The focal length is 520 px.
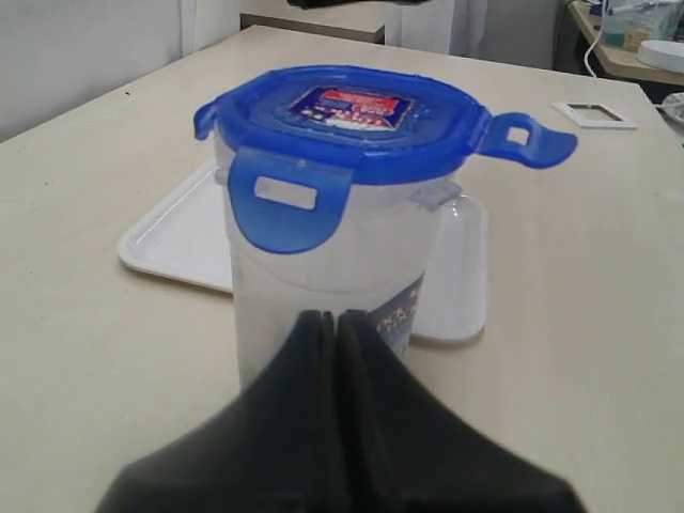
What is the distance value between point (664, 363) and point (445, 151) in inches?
10.38

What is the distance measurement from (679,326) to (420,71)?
577 mm

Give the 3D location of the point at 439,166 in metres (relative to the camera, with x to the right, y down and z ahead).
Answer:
(0.028, -0.019, 0.147)

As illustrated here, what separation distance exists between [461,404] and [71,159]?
0.41 m

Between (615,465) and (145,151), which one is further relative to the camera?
(145,151)

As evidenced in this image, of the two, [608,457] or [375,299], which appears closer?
[375,299]

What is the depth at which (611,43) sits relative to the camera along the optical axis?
3.724 ft

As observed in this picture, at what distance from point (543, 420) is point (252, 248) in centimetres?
20.1

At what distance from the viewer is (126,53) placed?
0.69 m

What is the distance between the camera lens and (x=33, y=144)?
0.52m

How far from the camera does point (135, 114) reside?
0.60 metres

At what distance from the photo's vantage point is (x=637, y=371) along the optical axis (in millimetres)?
317

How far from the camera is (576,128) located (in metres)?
0.65

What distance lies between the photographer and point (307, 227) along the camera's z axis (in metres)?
0.15

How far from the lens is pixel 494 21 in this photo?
2153 mm

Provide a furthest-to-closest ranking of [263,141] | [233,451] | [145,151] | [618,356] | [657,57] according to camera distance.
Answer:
[657,57], [145,151], [618,356], [263,141], [233,451]

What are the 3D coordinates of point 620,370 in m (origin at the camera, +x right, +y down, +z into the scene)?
(0.167, 0.082, 0.317)

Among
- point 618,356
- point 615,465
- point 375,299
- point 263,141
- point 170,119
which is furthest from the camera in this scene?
point 170,119

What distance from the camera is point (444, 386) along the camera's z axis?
0.974 ft

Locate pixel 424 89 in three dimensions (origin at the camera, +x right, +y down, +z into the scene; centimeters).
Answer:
(3.1, -5.2, 18.9)

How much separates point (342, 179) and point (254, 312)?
0.238ft

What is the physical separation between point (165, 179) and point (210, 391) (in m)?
0.25

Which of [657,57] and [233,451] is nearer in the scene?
[233,451]
